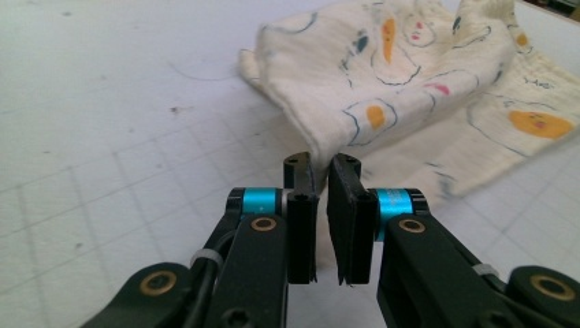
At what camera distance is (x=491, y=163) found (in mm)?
179

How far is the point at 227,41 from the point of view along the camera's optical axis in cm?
24.0

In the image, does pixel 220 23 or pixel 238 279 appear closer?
pixel 238 279

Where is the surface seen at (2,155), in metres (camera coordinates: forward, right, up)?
(0.142, -0.139, 0.004)

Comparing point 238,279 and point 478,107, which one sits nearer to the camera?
point 238,279

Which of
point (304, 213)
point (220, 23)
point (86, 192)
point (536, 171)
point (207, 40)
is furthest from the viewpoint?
point (220, 23)

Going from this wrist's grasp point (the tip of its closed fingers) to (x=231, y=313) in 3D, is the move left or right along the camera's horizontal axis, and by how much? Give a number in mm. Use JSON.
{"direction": "left", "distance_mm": 19}

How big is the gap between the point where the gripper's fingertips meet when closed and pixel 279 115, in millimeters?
83

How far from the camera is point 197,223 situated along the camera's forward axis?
131 mm

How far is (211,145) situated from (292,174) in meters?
0.08

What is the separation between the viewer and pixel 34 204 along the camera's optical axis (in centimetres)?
12.7

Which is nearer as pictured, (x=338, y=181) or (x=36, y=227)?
(x=338, y=181)

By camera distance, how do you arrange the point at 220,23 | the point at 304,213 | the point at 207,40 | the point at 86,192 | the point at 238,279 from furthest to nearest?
the point at 220,23, the point at 207,40, the point at 86,192, the point at 304,213, the point at 238,279

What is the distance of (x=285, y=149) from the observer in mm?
167

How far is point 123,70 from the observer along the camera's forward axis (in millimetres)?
198

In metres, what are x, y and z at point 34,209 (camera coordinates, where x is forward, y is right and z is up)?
(0.126, -0.109, -0.020)

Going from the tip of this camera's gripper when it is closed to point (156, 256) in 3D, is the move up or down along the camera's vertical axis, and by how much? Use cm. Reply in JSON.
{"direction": "down", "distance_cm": 3.0}

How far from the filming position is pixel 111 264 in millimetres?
115

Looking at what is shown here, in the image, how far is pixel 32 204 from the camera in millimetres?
127

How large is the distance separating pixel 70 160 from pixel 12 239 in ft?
0.14

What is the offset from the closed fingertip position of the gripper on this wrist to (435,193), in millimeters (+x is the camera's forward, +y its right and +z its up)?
(45, 68, -8)

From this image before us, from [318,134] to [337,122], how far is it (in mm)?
16

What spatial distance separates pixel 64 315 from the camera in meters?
0.10

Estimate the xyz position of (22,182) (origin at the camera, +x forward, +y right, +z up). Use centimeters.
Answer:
(13.4, -12.2, -0.8)

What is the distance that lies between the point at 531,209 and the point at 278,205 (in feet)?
0.51

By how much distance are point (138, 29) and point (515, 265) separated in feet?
0.95

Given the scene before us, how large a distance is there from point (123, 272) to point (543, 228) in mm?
199
